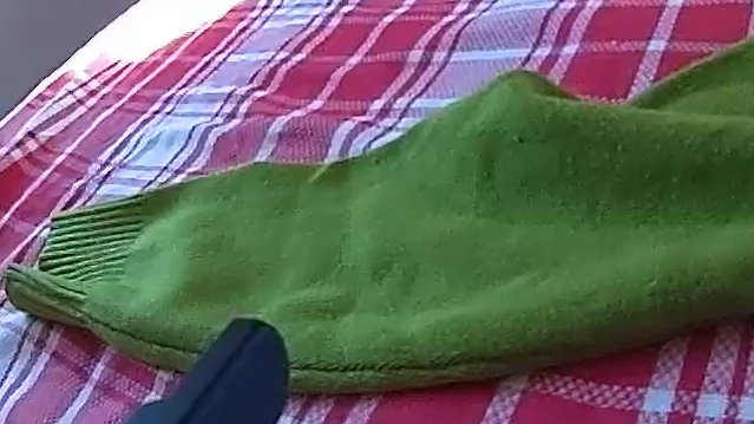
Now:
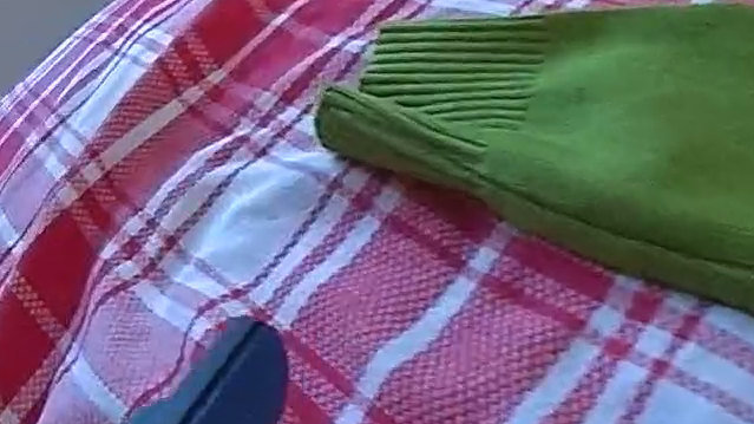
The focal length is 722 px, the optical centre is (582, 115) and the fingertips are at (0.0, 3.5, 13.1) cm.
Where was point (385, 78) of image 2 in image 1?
[52, 255]
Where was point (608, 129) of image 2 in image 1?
[158, 272]
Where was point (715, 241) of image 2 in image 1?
[203, 340]
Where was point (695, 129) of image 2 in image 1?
[211, 263]
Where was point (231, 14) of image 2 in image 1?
out of view
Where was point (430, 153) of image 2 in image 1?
[62, 304]
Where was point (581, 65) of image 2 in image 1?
[161, 227]
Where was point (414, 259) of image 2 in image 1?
[64, 377]
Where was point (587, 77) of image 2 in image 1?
[159, 236]
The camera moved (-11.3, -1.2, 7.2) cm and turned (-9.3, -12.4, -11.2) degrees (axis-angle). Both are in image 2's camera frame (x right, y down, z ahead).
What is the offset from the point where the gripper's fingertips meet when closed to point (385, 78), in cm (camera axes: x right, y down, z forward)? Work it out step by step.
In image 1: (52, 255)
Lens distortion: too large to triangulate
Estimated depth ≈ 23.0 cm
Right of the camera ≈ -6.5 cm
Down from the camera ≈ -1.2 cm
From the fingertips = (right, down, depth) - fingertips = (-6.5, -1.2, 23.0) - (0.0, 3.5, 13.1) = (-6.5, -4.7, 9.9) cm
Is that point where the fingertips would close? no
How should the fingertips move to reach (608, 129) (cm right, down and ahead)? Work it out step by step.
In image 1: (158, 272)
Lens distortion: too large to triangulate
Estimated depth ≈ 19.0 cm
Right of the camera = (x - centre x) × depth / focal length = (608 - 582) × 19.0 / 722 = 0.7 cm
Down from the camera = (y - centre y) × depth / focal length = (129 - 115) × 19.0 / 722 = 0.4 cm
From the fingertips = (right, down, depth) - fingertips = (0.7, 0.4, 19.0) - (0.0, 3.5, 13.1) = (0.7, -3.1, 5.9) cm
Is that point where the fingertips would close? no
